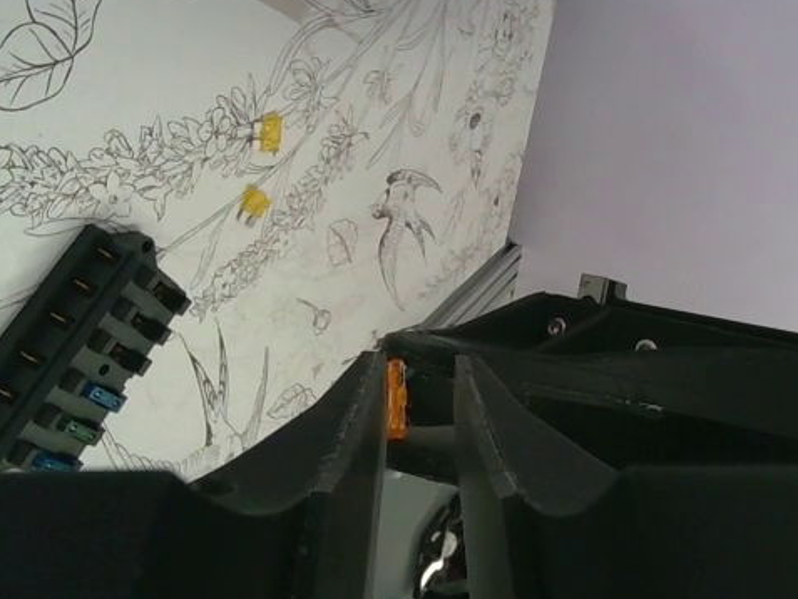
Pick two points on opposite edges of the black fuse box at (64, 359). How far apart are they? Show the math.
Actual size ~ 5.1 cm
Opposite edges: (13, 320), (122, 404)
Size in pixels = sqrt((122 - 13)**2 + (404 - 320)**2) = 138 px
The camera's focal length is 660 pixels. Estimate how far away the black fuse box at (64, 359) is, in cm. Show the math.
Distance = focal length * actual size / size in pixels = 660 * 5.1 / 138 = 24.4 cm
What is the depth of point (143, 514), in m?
0.035
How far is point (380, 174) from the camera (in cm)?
47.0
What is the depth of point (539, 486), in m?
0.074
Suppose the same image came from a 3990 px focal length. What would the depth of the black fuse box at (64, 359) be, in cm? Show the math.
Distance = focal length * actual size / size in pixels = 3990 * 5.1 / 138 = 147.5 cm
